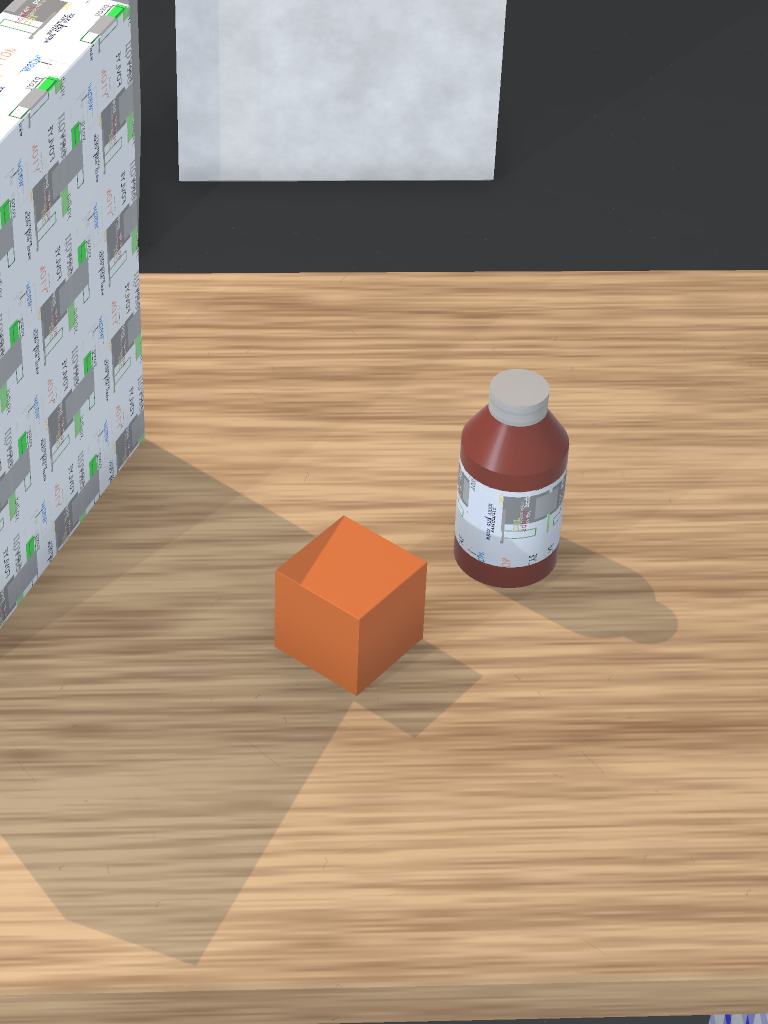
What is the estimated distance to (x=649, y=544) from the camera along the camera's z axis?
144.2cm

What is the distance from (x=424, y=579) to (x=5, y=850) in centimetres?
24.9

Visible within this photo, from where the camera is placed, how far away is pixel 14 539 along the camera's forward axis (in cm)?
136.2

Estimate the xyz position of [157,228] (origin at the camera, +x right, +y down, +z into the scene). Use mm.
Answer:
(-255, -319, 3039)

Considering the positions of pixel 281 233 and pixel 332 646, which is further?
pixel 281 233

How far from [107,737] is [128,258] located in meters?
0.25

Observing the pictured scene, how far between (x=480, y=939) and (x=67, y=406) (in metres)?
0.35

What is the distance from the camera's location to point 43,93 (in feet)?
4.09

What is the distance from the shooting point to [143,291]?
1.59m

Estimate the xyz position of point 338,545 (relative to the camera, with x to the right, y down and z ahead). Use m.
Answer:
(-0.023, 0.017, 1.354)

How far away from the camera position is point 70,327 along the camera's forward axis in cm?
135.2

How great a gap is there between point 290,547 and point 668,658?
210mm

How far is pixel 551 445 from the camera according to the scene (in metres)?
1.37

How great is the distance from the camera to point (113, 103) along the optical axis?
132.3 cm

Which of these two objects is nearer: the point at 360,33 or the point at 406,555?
the point at 406,555

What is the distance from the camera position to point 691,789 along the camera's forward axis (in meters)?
1.31

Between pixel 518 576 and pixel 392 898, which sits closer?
pixel 392 898
